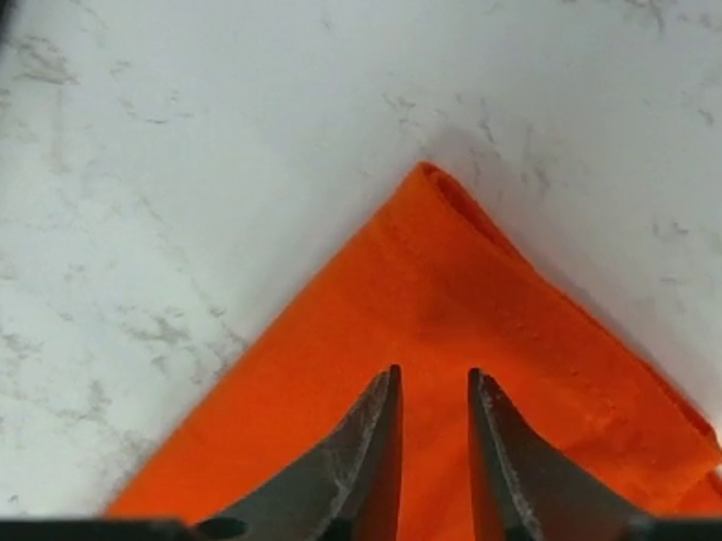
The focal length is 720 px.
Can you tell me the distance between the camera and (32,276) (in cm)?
22.3

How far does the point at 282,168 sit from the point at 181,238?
3.7 cm

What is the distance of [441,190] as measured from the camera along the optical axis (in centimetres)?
16.0

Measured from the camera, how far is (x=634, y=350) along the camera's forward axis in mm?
153

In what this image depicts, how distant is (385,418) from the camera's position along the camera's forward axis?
11.7 centimetres

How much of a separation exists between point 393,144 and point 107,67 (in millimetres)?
80

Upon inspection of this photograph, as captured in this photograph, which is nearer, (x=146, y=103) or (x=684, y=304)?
(x=684, y=304)

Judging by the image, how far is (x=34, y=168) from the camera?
211 mm

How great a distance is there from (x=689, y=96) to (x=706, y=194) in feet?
0.07

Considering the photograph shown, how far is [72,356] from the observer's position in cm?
22.5

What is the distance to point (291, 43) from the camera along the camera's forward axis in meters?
0.17

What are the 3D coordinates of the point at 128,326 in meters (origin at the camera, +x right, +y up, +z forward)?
(-0.066, -0.016, 0.213)

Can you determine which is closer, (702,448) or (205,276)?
(702,448)

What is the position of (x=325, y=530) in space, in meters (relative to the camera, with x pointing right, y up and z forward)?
(-0.004, -0.027, 0.073)

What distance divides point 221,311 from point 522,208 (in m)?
0.09

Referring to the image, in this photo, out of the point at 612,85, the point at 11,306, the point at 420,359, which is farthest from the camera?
the point at 11,306

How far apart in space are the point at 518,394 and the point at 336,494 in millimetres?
87

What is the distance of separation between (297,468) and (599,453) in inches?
3.48

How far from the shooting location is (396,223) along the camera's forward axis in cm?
16.4

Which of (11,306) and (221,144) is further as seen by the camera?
(11,306)

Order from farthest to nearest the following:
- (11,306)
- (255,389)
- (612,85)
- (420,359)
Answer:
(11,306) → (255,389) → (420,359) → (612,85)

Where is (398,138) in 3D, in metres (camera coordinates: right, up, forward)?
(0.009, 0.030, 0.164)

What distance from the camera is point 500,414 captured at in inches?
4.54
